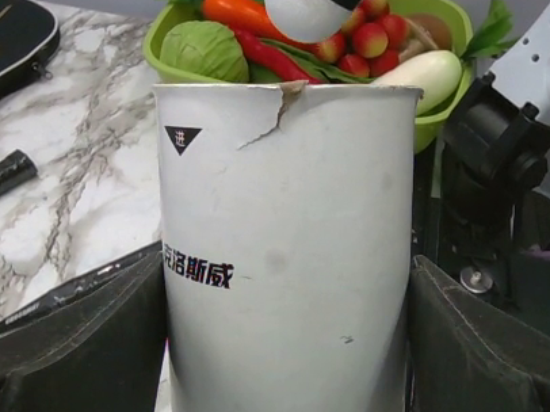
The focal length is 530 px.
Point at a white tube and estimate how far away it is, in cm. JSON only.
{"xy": [281, 278], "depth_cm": 10.9}
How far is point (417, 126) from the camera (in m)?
0.522
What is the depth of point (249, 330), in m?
0.112
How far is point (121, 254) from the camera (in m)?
0.487
